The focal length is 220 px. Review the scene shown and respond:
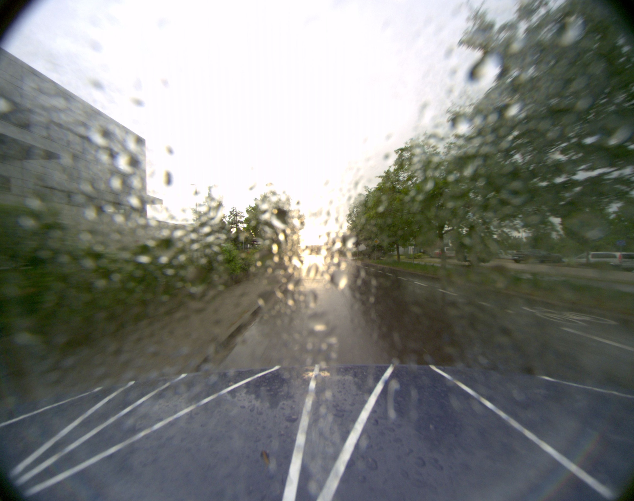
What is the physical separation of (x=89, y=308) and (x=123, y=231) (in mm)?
13989

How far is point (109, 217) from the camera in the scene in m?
13.6

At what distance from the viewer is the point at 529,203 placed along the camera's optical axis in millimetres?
6370

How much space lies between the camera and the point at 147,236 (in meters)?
16.6

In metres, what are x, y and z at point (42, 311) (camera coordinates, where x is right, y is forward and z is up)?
(-3.48, 2.81, -0.73)

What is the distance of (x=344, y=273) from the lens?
628 inches

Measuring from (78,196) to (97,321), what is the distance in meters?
17.1

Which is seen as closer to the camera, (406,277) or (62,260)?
(62,260)

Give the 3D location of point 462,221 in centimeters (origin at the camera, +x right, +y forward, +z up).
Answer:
(729, 1122, 160)

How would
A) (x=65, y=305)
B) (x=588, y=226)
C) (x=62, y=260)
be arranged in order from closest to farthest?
(x=62, y=260) < (x=65, y=305) < (x=588, y=226)

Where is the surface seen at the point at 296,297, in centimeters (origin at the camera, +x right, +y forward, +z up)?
(-80, 813, -161)

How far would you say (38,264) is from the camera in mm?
2923

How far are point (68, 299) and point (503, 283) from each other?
12135mm

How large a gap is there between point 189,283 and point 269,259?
1112 centimetres

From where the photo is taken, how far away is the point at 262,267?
14660mm

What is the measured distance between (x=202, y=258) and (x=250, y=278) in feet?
14.4

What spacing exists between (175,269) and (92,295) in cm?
183

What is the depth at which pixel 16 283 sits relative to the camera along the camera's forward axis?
3.00 meters

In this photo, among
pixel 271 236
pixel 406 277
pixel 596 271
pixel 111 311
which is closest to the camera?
pixel 111 311

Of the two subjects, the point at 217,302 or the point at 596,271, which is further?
the point at 596,271

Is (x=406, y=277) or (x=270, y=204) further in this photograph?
(x=270, y=204)

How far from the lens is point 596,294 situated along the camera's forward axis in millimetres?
6347

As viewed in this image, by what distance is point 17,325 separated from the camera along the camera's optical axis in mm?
2776
